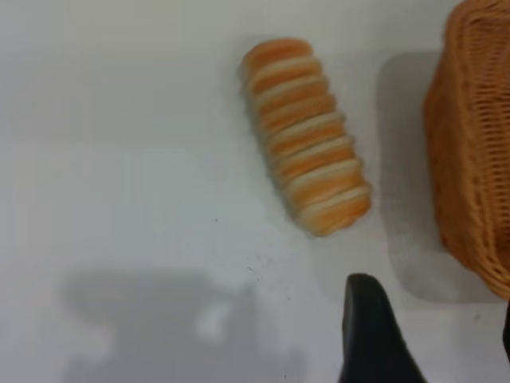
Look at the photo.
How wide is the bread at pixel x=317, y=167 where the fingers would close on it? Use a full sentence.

Edge to edge, the bread at pixel x=317, y=167 spans 2.1 inches.

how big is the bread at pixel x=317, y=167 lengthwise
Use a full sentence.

In the real world, the longest dimension of the bread at pixel x=317, y=167 is about 5.0 inches.

